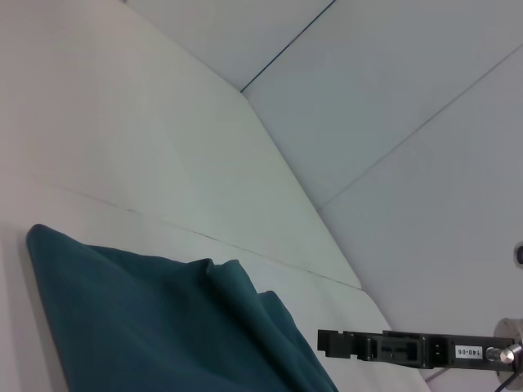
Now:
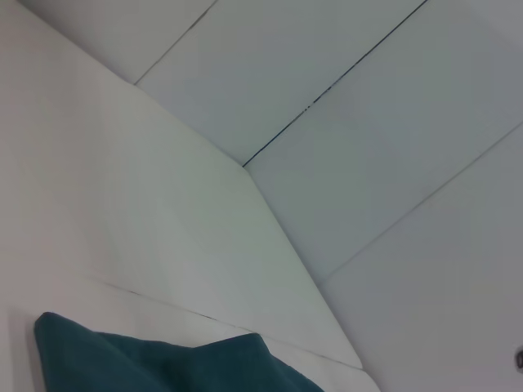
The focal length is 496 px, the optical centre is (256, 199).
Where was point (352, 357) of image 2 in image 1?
[351, 278]
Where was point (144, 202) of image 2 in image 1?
[137, 122]
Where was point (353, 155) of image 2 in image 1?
[355, 77]
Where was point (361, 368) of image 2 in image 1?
[359, 288]
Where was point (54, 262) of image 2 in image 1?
[44, 177]
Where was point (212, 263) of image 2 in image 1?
[209, 185]
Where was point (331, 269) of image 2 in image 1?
[331, 195]
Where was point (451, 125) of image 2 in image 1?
[458, 41]
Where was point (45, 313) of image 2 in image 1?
[36, 225]
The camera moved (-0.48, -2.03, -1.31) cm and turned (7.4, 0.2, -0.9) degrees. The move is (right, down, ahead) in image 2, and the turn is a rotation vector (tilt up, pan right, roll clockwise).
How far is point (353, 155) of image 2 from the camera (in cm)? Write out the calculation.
In image 1: (355, 77)
Lens distortion: small
With the camera's turn undone = (355, 77) rotated by (-7.4, -0.2, 0.9) degrees = (352, 145)
Shift in y = 145 - 155 = -10 px
Pixels from centre = 145 - 199 = -54 px
Depth = (focal length * move down - pixels from centre * move ahead) / shift = (496 * (-2.03) - (-54) * (-1.31)) / (-10) = (-1006.88 - 70.74) / (-10) = -1077.62 / (-10) = 107.8 cm
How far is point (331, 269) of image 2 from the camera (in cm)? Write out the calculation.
In image 1: (331, 195)
Lens distortion: small
With the camera's turn undone = (331, 195) rotated by (-7.4, -0.2, 0.9) degrees = (329, 261)
Shift in y = 261 - 269 = -8 px, too small to triangulate
Depth ~ 103.1 cm
